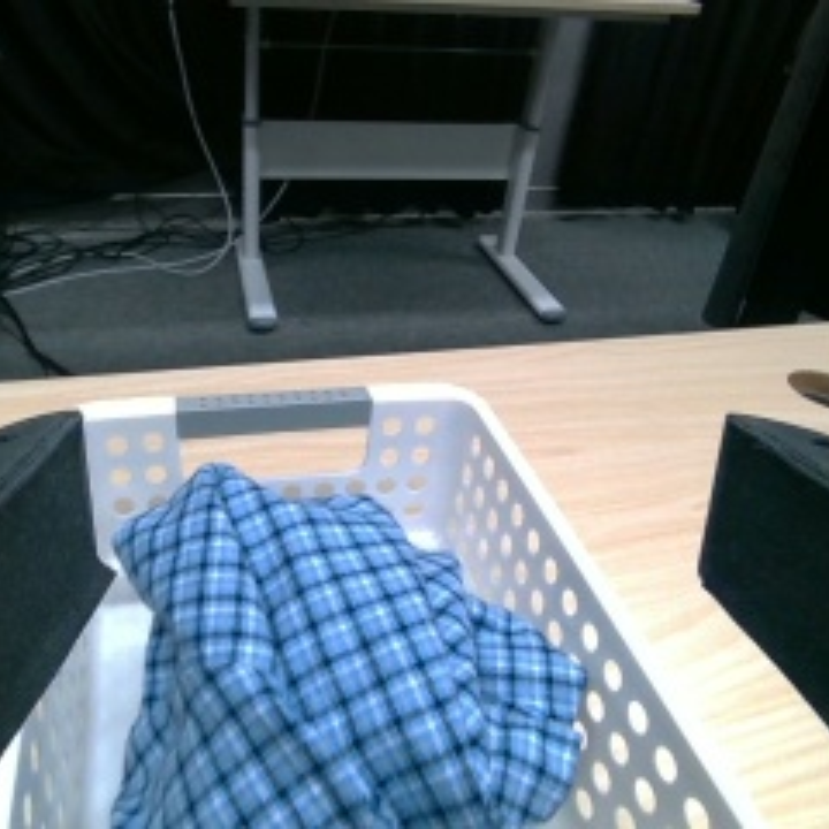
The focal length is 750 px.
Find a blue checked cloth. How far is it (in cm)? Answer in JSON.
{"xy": [360, 699], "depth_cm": 18.6}
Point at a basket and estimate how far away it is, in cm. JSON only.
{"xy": [447, 474], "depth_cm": 33.1}
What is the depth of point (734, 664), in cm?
30.1
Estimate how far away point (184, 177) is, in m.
2.203
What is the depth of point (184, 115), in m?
2.088
